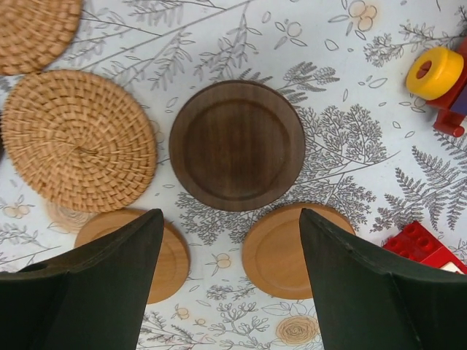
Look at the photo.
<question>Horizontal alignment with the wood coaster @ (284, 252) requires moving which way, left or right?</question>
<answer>right</answer>
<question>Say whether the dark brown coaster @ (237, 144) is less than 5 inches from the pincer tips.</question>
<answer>yep</answer>
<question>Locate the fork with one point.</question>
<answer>fork not found</answer>
